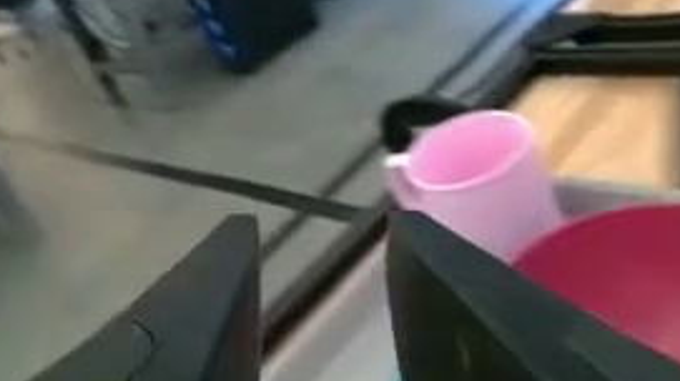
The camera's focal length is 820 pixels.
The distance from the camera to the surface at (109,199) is 333 cm.
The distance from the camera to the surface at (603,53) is 74 cm.
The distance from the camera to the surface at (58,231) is 327 cm.
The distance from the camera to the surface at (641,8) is 81 cm.
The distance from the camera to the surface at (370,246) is 67 cm.
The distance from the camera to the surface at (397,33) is 350 cm.
